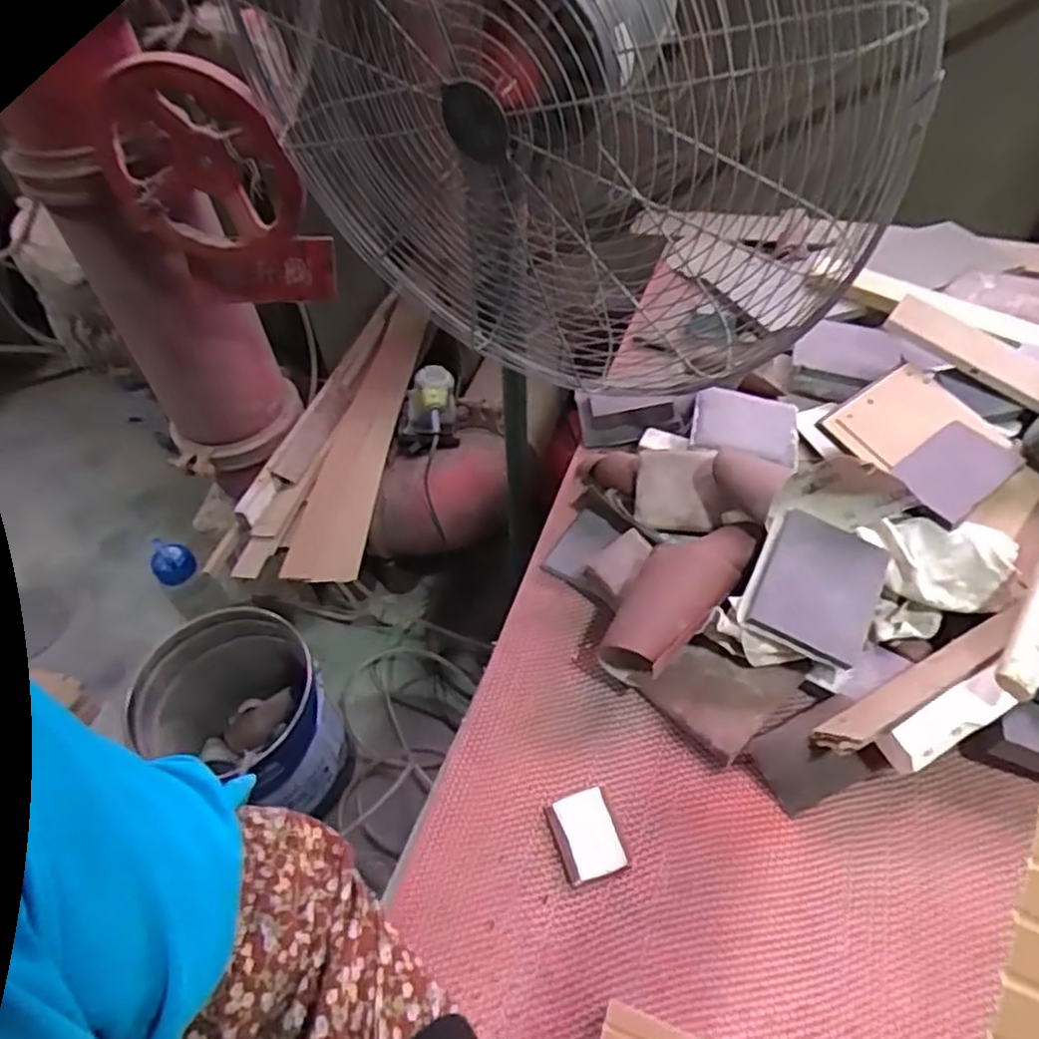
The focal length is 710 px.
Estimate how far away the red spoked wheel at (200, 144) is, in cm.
87.1
